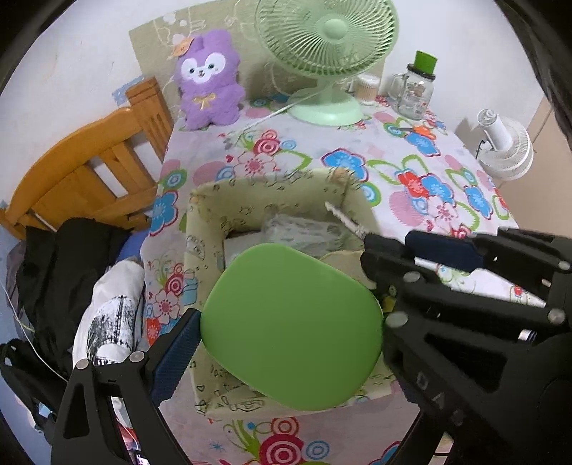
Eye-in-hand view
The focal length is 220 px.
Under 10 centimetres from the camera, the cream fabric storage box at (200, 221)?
No.
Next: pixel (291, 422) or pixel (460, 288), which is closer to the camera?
Pixel (291, 422).
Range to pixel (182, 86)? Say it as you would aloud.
Thirty-one centimetres.
